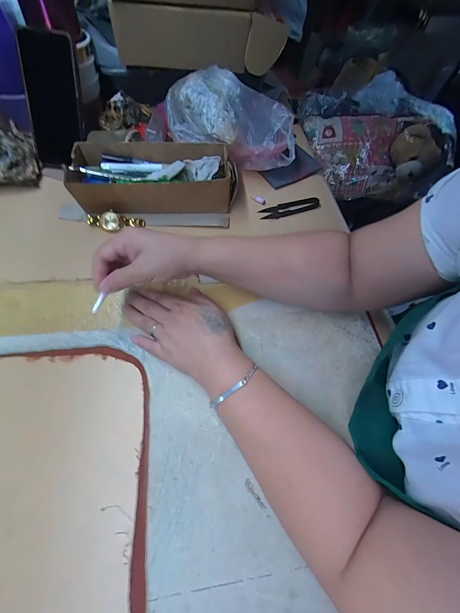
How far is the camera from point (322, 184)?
451 millimetres

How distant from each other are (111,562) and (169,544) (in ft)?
0.16

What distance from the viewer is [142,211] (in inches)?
15.58

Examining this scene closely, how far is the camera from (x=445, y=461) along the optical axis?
0.17m

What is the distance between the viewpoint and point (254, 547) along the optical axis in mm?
228

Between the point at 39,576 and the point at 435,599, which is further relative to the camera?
the point at 39,576

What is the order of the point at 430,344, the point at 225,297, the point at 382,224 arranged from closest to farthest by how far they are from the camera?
the point at 430,344 → the point at 382,224 → the point at 225,297

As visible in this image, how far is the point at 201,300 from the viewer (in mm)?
312

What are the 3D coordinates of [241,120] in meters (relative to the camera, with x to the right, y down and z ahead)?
(0.016, -0.270, 0.378)

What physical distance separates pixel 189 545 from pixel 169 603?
0.04m

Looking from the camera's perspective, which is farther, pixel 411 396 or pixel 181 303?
pixel 181 303

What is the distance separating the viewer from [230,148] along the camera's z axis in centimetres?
39.9

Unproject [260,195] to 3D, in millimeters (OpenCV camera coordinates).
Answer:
(51, -183, 430)

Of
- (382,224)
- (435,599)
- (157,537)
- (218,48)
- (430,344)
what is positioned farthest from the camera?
(218,48)

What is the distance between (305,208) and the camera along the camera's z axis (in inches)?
16.50

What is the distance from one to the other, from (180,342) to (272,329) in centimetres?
11.6

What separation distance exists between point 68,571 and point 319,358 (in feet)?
0.99

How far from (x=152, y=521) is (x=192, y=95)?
0.52 meters

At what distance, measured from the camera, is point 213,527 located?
233mm

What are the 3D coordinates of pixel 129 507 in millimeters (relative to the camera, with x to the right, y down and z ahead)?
(-92, 182, 238)

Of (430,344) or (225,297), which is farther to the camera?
(225,297)

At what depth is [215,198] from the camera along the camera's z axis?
0.39m

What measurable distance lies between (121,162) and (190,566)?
477 mm
